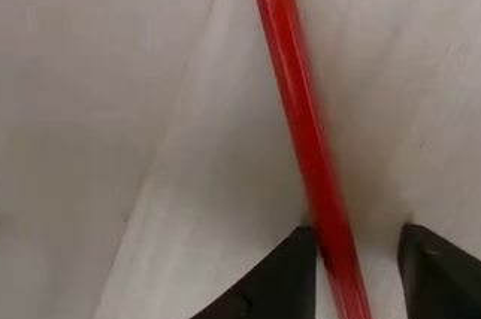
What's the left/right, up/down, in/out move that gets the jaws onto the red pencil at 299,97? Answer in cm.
1.1 cm left, then 3.6 cm up, then 0.7 cm back
